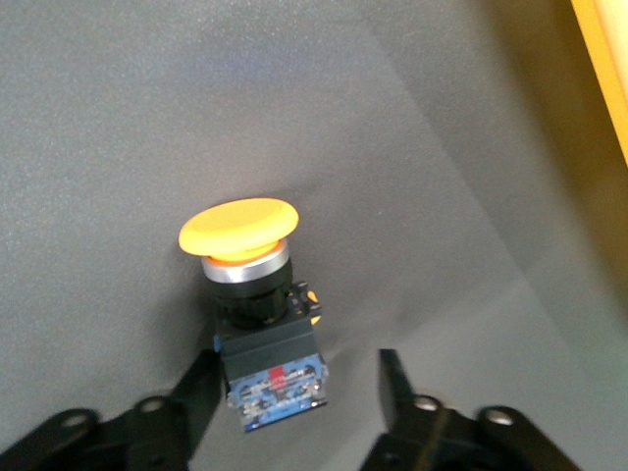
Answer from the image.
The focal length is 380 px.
more distant of the yellow button at (257, 314) / pixel (549, 388) = pixel (549, 388)
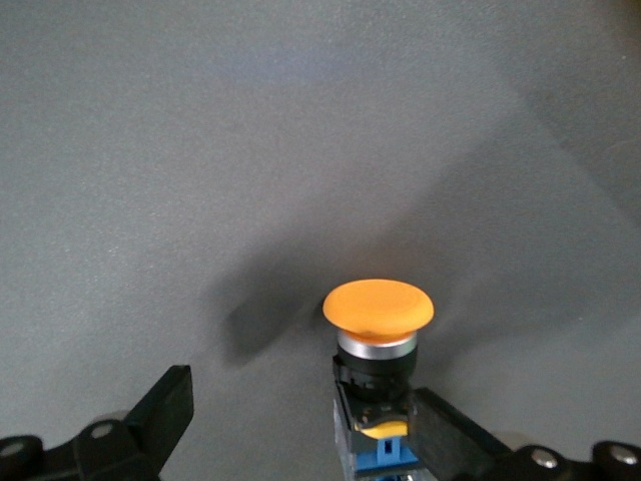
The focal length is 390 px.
more distant of pixel (90, 331) / the orange-capped button at (379, 336) = pixel (90, 331)
